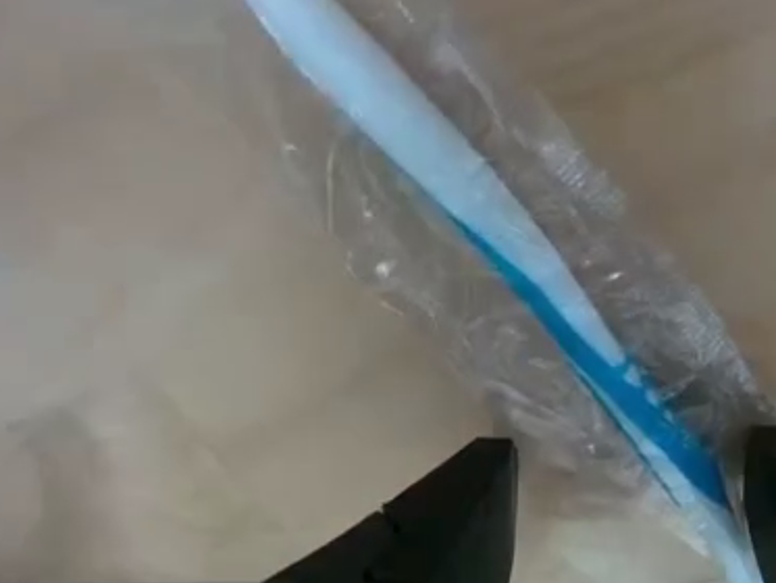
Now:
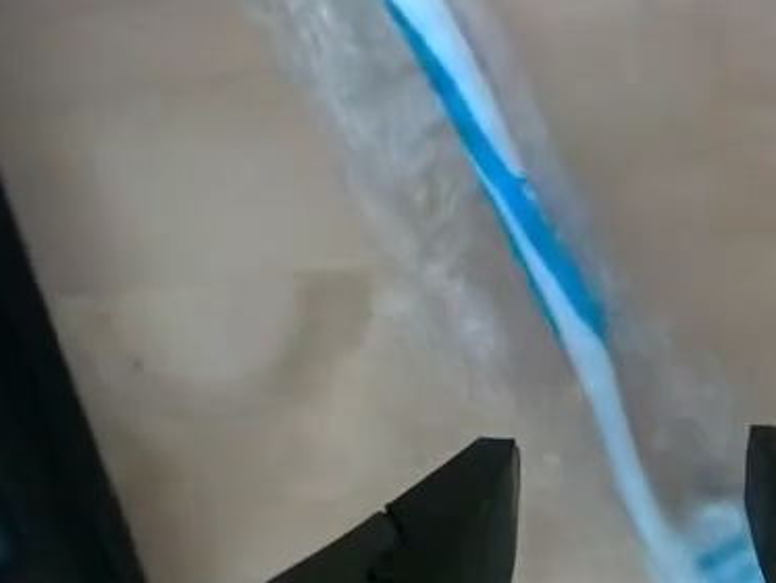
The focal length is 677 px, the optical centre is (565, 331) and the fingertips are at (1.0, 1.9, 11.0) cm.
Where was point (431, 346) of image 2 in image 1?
[179, 451]
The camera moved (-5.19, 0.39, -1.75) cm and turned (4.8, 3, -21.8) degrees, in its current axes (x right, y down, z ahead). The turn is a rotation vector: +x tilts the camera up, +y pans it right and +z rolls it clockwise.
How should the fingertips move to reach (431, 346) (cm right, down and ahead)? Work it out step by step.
Same point in image 1: (179, 451)
Lens distortion: small
Corrected for the turn = (179, 451) rotated by (-4.8, -3, 21.8) degrees = (98, 347)
Parallax in x = 98 - 431 = -333 px
Pixels from centre = 98 - 565 = -467 px
Depth = (focal length * move right - pixels from centre * move ahead) / parallax = (677 * (-5.19) - (-467) * (-1.75)) / (-333) = (-3513.63 - 817.25) / (-333) = -4330.88 / (-333) = 13.0 cm
Right of the camera = (x - centre x) * depth / focal length = (431 - 565) * 13.0 / 677 = -2.6 cm
Down from the camera = (y - centre y) * depth / focal length = (346 - 331) * 13.0 / 677 = 0.3 cm
Offset = (right, down, depth) - fingertips = (-2.6, 0.3, 13.0) - (1.0, 1.9, 11.0) = (-3.6, -1.6, 2.0) cm
Between the fingers? no
